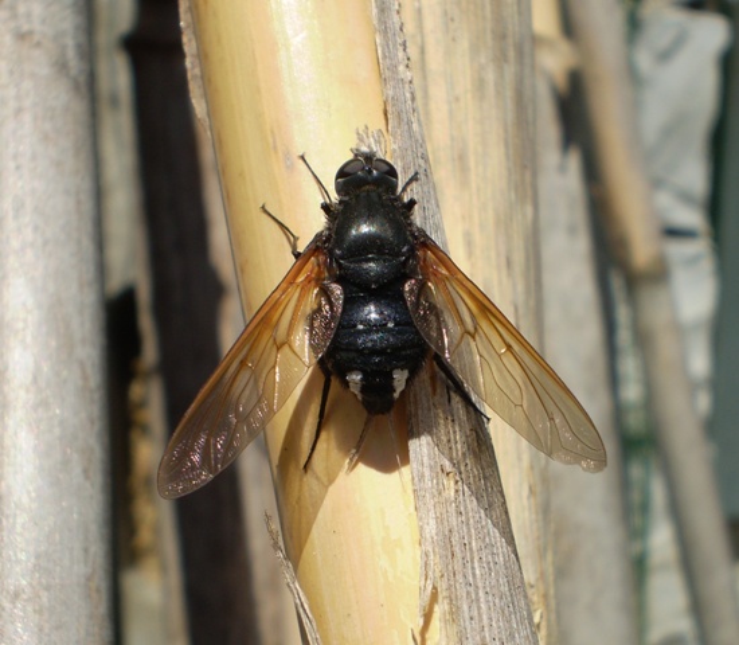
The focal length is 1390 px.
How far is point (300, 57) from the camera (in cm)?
6.2
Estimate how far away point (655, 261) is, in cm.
11.1
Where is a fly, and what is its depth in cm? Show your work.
Location: (375, 340)
Edges: (222, 360), (512, 328)
Size in the image = sqrt((512 - 222)**2 + (360 - 328)**2) = 292 px
Actual size ~ 1.6 cm
Depth = focal length * actual size / size in the image = 1390 * 1.6 / 292 = 7.6 cm
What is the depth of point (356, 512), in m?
0.060
